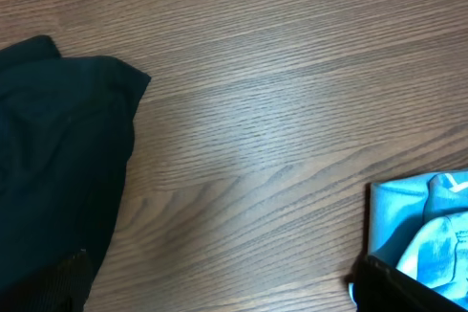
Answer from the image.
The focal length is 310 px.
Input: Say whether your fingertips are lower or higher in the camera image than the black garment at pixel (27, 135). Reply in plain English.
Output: The fingertips are lower in the camera image.
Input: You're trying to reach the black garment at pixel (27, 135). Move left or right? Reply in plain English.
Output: I'd say left.
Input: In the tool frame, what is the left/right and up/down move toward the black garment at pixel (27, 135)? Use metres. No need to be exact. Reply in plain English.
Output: It's 0.18m left and 0.03m down.
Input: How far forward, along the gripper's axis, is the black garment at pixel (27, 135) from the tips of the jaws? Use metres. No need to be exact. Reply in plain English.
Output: 0.19m ahead.
